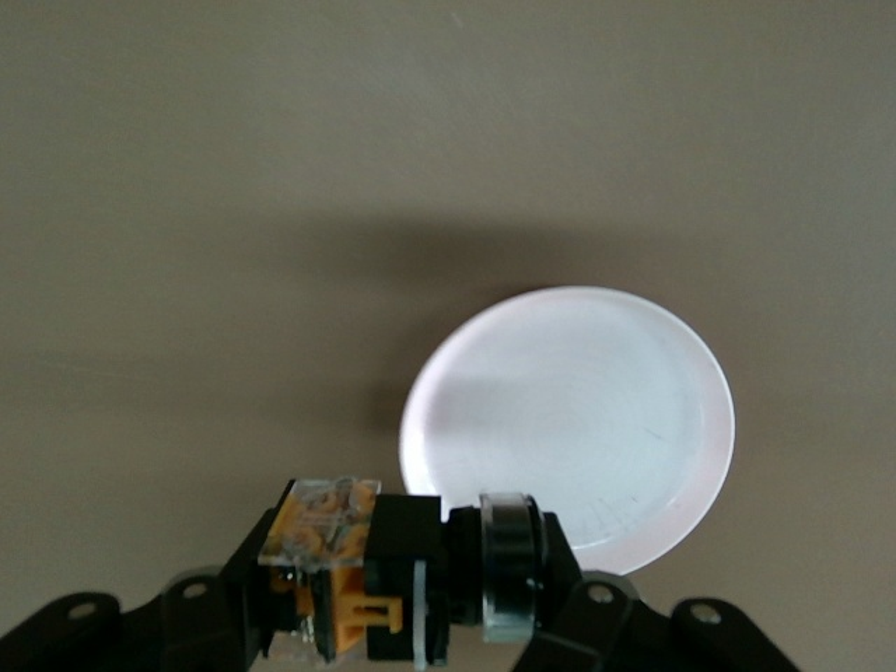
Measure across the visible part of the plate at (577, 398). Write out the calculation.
True span ≈ 18.0 cm
Edge pixels: (427, 362), (724, 475)
Apparent span = sqrt((724 - 427)^2 + (475 - 362)^2) = 318 px
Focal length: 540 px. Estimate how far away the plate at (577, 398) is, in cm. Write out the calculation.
Depth = focal length * true span / apparent span = 540 * 18.0 / 318 = 30.6 cm
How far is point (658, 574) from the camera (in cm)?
34.6
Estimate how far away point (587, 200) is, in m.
0.279
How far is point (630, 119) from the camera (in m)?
0.267
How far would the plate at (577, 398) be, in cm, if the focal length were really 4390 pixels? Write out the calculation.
Depth = focal length * true span / apparent span = 4390 * 18.0 / 318 = 248.5 cm
